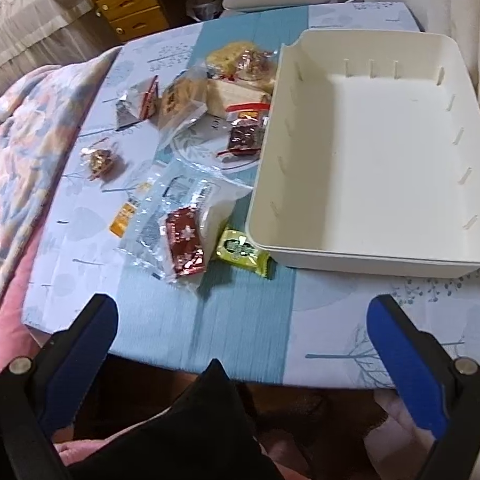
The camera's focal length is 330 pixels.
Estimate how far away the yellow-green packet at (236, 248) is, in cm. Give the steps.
True span ≈ 6.2 cm
Edges: (218, 241), (268, 261)
Apparent span = √((268 − 218)² + (261 − 241)²) = 54 px
Distance from the camera = focal length × true span ÷ apparent span = 330 × 6.2 ÷ 54 = 37.9 cm
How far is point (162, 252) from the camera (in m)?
0.36
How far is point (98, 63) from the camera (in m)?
0.84
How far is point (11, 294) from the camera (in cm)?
62.4
